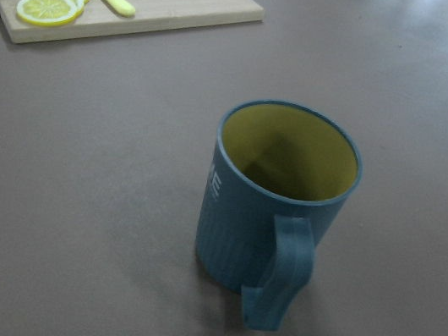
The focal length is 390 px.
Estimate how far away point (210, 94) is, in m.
0.406
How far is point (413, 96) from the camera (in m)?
0.492
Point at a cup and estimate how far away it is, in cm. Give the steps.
Position in the image: (285, 170)
Edges: (222, 283), (311, 109)
Span in the image = √((311 - 222)² + (283 - 109)²) = 195 px
Actual span ≈ 12.1 cm
Distance from the camera = focal length · actual span / span in the image = 390 · 12.1 / 195 = 24.2 cm
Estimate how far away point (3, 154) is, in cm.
29.2
